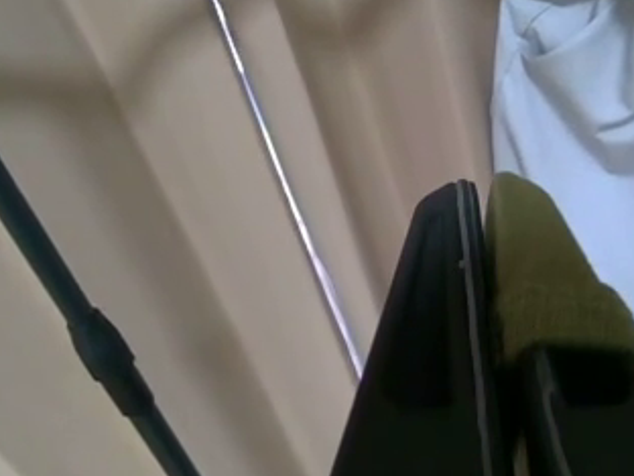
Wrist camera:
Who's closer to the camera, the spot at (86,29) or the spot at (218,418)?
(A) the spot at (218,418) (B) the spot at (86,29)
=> B
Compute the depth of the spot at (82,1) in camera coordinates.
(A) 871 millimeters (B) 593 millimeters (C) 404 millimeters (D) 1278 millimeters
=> B
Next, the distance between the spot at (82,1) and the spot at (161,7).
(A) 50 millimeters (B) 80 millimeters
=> B
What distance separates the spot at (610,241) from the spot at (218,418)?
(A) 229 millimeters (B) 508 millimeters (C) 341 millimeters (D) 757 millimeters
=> B
